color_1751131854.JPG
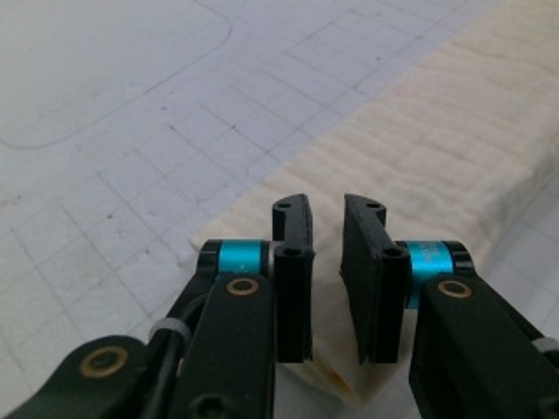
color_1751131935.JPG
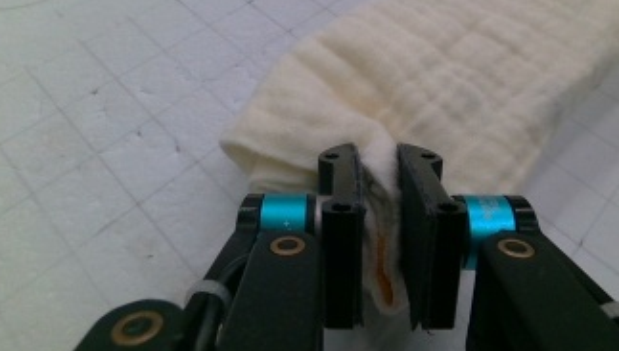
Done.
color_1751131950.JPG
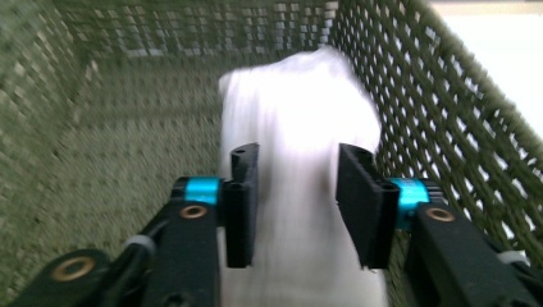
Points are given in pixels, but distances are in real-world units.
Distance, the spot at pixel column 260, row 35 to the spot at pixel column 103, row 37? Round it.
The spot at pixel column 260, row 35 and the spot at pixel column 103, row 37 are 15 centimeters apart.
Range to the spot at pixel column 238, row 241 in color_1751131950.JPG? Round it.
From the lens, the spot at pixel column 238, row 241 in color_1751131950.JPG is about 8 centimeters away.
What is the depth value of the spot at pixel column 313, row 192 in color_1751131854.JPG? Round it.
The distance between the lens and the spot at pixel column 313, row 192 in color_1751131854.JPG is 14 centimeters.
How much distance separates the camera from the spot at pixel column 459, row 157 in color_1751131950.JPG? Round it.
The spot at pixel column 459, row 157 in color_1751131950.JPG appears at a camera distance of 15 centimeters.
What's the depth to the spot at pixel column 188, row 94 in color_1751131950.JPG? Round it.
Seen from the camera, the spot at pixel column 188, row 94 in color_1751131950.JPG lies at a depth of 26 centimeters.
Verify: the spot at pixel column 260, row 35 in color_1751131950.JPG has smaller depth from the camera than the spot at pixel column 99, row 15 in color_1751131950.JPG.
no
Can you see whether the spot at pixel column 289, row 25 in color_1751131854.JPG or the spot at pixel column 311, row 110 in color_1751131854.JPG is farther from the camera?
When the spot at pixel column 289, row 25 in color_1751131854.JPG and the spot at pixel column 311, row 110 in color_1751131854.JPG are compared by camera distance, the farther is the spot at pixel column 289, row 25 in color_1751131854.JPG.
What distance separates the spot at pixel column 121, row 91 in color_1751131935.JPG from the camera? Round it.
Along the camera's viewing axis, the spot at pixel column 121, row 91 in color_1751131935.JPG is 14 centimeters out.
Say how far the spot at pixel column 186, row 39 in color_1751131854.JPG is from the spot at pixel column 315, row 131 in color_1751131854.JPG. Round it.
The distance from the spot at pixel column 186, row 39 in color_1751131854.JPG to the spot at pixel column 315, row 131 in color_1751131854.JPG is 11 centimeters.
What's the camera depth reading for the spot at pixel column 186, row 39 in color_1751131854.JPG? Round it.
The estimated depth of the spot at pixel column 186, row 39 in color_1751131854.JPG from the camera is 23 centimeters.
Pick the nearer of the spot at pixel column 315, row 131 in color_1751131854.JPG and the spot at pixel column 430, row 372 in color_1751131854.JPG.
Checking the spot at pixel column 315, row 131 in color_1751131854.JPG against the spot at pixel column 430, row 372 in color_1751131854.JPG, the one with less depth is the spot at pixel column 430, row 372 in color_1751131854.JPG.
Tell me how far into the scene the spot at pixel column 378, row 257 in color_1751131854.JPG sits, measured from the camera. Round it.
The range from the camera to the spot at pixel column 378, row 257 in color_1751131854.JPG is 8 centimeters.
